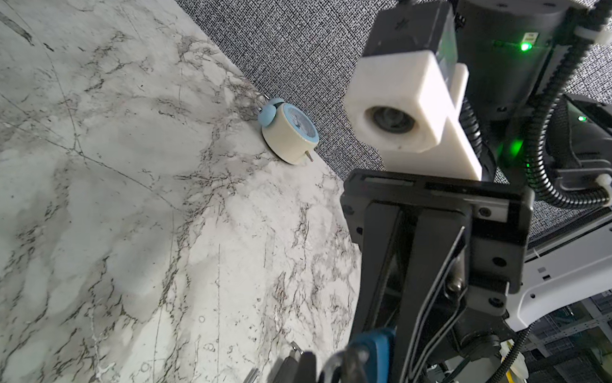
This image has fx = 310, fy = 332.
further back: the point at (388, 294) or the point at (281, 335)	The point at (281, 335)
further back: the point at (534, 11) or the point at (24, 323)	The point at (24, 323)
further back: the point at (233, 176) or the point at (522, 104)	The point at (233, 176)
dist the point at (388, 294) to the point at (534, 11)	159 mm
